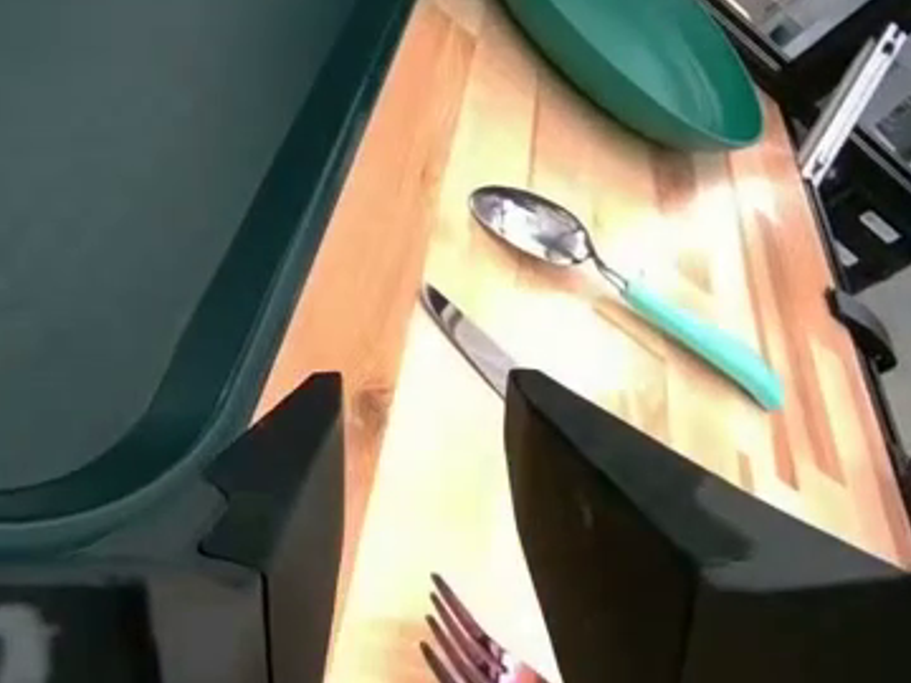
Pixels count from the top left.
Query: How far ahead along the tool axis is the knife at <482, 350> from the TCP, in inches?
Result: Close to 7.3 in.
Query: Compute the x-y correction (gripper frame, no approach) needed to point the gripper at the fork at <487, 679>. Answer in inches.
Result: Aligning the claw with the fork at <487, 679> in the gripper's own frame takes 1.0 in to the right and 5.3 in down.
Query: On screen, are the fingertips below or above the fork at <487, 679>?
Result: In the image, the fingertips are above the fork at <487, 679>.
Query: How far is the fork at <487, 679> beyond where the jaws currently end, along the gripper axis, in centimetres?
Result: 8.2 cm along the approach axis.
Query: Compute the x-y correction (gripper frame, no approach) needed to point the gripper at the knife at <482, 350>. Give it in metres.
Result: To line the gripper up with the knife at <482, 350> in its own frame, it should move 0.035 m to the right and 0.081 m down.
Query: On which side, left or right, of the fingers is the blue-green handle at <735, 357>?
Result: Right!
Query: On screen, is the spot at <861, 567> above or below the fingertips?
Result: In the photo, the spot at <861, 567> is below the fingertips.
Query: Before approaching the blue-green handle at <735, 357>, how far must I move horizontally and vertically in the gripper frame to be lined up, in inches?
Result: Go 6.9 in to the right and 4.9 in down.
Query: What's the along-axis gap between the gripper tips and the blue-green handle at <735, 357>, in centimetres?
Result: Roughly 26.9 cm ahead of the tips.
